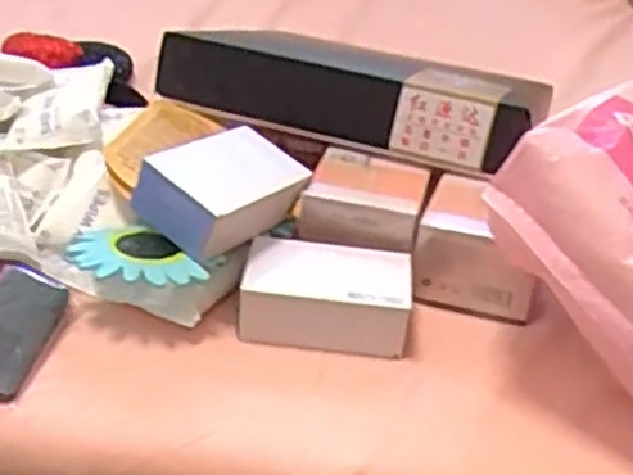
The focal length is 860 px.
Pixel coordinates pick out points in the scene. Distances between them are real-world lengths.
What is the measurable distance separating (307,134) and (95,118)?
0.143 meters

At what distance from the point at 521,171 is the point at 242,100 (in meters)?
0.241

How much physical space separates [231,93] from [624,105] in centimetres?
26.6

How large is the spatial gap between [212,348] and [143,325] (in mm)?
43

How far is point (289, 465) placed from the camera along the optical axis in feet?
1.397

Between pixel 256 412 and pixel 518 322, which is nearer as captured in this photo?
pixel 256 412

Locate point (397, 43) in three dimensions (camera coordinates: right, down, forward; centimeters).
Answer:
(8.3, -20.0, 90.0)

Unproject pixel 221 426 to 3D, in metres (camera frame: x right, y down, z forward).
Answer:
(-0.049, 0.098, 0.437)

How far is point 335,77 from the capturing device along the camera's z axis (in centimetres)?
57.0

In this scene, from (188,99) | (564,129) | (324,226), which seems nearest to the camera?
(564,129)

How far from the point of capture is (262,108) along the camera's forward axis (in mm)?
597

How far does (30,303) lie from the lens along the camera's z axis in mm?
487

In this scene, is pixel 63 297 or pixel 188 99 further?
pixel 188 99

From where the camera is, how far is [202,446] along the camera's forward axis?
0.427 metres

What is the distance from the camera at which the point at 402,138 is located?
573 mm

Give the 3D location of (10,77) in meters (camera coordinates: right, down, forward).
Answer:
(-0.206, -0.108, 0.577)

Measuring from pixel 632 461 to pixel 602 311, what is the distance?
88 mm

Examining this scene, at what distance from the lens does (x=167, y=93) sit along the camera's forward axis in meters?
0.622

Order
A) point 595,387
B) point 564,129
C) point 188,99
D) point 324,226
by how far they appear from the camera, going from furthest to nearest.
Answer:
1. point 188,99
2. point 324,226
3. point 595,387
4. point 564,129

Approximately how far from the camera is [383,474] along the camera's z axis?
1.383ft

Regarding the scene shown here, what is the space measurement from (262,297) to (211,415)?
76mm

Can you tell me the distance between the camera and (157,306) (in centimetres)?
50.0

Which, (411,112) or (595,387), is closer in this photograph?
(595,387)
